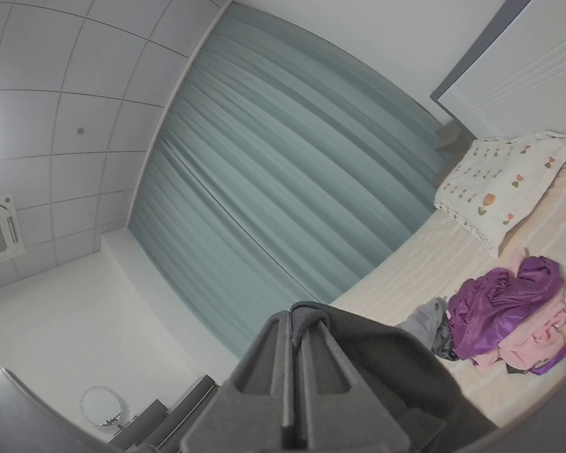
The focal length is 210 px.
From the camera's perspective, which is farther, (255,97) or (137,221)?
(137,221)

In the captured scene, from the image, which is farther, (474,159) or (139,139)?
(139,139)

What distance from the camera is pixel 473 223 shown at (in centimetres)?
57.0

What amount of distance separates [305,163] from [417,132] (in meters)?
0.861

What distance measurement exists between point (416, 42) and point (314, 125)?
937 mm

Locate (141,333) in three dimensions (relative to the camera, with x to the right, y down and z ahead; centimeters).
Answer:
(-187.3, 146.4, 233.5)

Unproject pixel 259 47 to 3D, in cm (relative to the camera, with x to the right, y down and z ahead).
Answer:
(-21.6, -152.4, 141.8)

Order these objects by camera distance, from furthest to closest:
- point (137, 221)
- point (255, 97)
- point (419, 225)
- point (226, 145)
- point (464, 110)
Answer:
point (137, 221) → point (226, 145) → point (255, 97) → point (419, 225) → point (464, 110)

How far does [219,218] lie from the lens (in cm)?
203.2

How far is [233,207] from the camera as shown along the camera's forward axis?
6.346 ft

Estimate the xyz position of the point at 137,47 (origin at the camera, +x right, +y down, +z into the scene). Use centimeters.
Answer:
(-126.3, -148.3, 116.7)

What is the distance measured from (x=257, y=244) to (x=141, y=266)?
76.86 inches

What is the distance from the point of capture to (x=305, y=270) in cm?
181.9

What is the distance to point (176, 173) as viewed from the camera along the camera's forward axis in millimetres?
2135

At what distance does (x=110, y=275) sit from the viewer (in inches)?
100.31

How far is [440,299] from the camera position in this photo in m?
0.474

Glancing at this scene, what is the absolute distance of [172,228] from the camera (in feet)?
7.809

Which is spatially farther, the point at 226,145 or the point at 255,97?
the point at 226,145

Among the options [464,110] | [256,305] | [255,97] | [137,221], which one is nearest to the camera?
[464,110]

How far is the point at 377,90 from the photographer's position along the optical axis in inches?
47.89

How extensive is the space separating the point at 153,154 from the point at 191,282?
165.7 cm

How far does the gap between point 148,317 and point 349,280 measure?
2.588 metres

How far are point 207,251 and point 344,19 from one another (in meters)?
2.321
